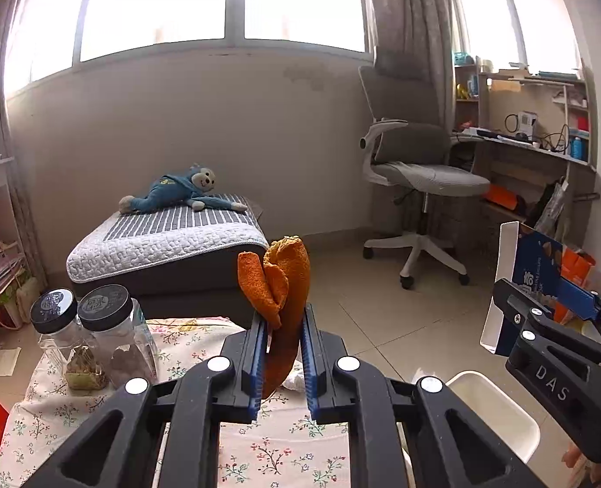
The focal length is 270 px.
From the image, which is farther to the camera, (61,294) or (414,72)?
(414,72)

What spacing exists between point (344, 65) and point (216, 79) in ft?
2.141

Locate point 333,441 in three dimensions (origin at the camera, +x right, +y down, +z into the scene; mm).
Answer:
(49, 265, 289)

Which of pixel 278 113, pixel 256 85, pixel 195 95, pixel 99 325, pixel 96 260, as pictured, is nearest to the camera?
pixel 99 325

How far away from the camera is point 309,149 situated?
1.271 meters

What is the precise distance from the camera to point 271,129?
3.838ft

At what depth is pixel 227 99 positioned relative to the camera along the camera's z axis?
1.043 metres

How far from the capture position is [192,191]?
0.876 meters

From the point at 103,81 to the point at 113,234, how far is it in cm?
78.7

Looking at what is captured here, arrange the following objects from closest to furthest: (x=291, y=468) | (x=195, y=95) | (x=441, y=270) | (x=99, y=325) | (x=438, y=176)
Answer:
(x=291, y=468)
(x=99, y=325)
(x=438, y=176)
(x=195, y=95)
(x=441, y=270)

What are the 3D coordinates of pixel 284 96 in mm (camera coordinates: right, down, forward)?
(-65, -694, 1128)

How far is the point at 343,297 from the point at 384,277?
25.5 cm

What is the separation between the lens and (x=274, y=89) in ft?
3.609

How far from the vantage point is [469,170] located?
1252 mm

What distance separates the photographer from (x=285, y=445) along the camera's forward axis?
0.283 metres

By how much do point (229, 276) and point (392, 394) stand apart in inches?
24.73

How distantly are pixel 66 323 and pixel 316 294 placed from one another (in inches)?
36.16

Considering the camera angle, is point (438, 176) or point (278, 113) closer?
point (438, 176)

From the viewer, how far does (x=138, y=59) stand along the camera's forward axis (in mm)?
811

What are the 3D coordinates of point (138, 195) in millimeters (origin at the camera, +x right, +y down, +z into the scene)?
(-730, -224, 1050)

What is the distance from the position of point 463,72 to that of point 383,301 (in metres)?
1.645

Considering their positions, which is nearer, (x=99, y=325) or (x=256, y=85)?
(x=99, y=325)

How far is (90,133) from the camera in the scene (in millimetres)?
851
